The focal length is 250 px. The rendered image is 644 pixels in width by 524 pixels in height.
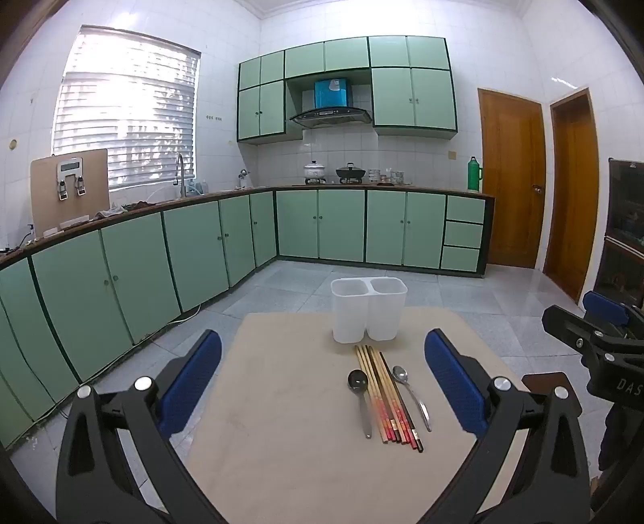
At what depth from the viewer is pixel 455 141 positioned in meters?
2.149

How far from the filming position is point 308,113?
211.7 centimetres

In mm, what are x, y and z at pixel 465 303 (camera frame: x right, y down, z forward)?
(1059, 293, 1614)

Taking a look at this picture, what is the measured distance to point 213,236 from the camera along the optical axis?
5.392 ft

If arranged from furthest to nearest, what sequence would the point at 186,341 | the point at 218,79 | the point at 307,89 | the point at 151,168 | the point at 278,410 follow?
the point at 307,89
the point at 218,79
the point at 151,168
the point at 186,341
the point at 278,410

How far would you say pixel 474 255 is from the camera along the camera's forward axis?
1.977m

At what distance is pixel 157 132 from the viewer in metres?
1.483

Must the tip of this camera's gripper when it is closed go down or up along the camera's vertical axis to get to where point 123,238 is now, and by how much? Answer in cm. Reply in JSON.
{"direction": "up", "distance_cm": 17.2}

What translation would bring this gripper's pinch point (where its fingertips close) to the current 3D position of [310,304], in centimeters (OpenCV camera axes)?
(-9.0, 24.2, 157.8)

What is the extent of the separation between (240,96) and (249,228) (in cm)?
167.7

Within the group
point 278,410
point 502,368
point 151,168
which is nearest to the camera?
point 278,410

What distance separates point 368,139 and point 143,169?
2.247 m

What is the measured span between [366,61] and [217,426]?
2705 mm

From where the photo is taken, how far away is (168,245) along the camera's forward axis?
4.206 ft

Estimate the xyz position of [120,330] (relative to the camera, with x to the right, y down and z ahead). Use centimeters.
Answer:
(-110.2, 35.9, 96.6)

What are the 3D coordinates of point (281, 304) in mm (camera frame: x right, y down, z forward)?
(-293, 283, 1701)

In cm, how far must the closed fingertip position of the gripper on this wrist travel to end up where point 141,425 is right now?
10.1

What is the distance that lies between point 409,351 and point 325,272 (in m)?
1.834

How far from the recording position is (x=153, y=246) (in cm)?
117.9

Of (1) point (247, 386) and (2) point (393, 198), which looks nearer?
(1) point (247, 386)

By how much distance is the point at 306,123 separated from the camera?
2382mm

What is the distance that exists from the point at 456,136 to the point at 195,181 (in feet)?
8.842

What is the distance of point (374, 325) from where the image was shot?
497mm

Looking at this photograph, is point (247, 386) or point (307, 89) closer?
point (247, 386)

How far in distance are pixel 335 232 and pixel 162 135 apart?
186.1 centimetres

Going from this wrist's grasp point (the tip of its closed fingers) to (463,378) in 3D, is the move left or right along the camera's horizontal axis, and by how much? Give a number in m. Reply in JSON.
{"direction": "right", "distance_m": 0.053}

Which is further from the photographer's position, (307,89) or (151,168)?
(307,89)
